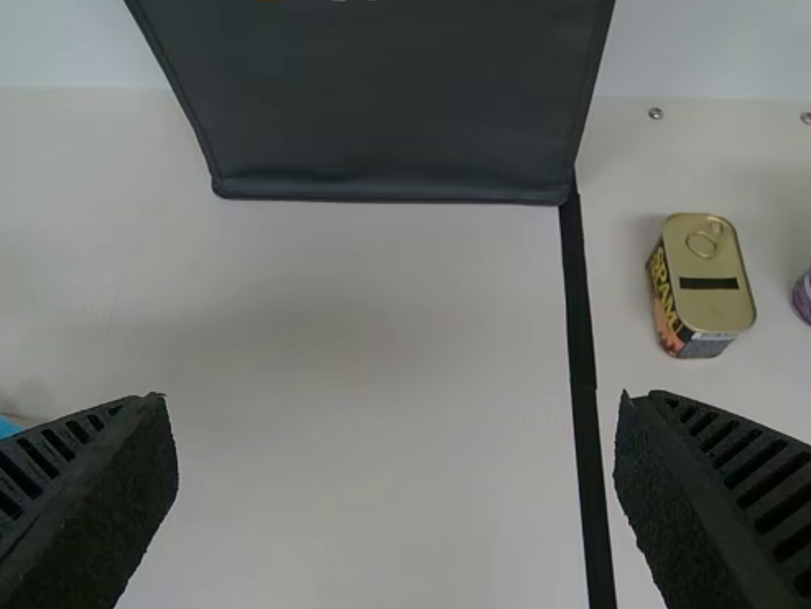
The true length of the small can at (698, 280), not its pixel size, is 10.9 centimetres.
Width-wise, the small can at (698, 280) comes in at 6.6 centimetres.
Measured from the camera, the small can at (698, 280) is 46.1 centimetres away.
